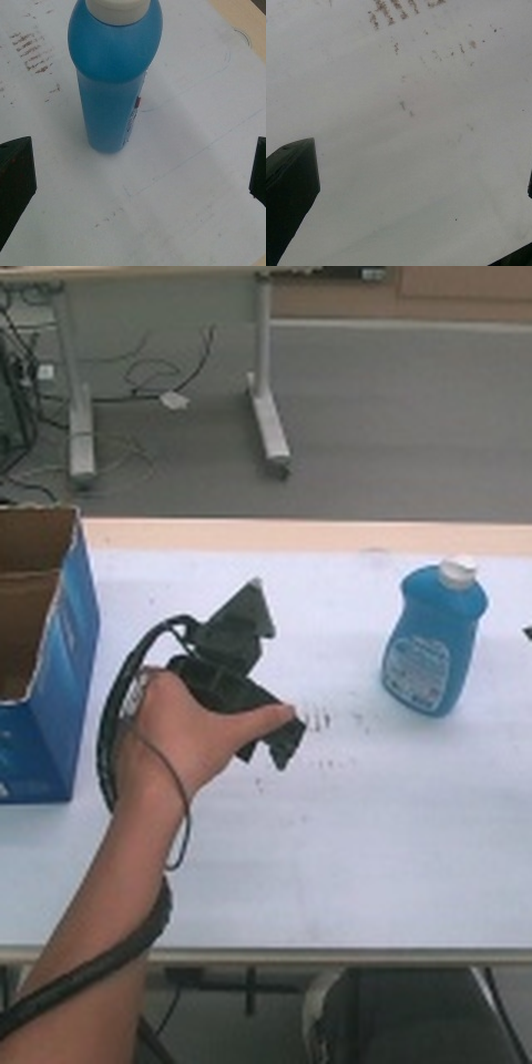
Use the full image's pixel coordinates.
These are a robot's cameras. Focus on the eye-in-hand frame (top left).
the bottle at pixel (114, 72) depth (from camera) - 12.8 cm
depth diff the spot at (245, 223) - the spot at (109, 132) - 6.2 cm
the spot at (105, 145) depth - 24.2 cm
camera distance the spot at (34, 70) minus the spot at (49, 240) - 5.9 cm
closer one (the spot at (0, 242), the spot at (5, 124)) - the spot at (0, 242)
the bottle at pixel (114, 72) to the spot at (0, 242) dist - 9.2 cm
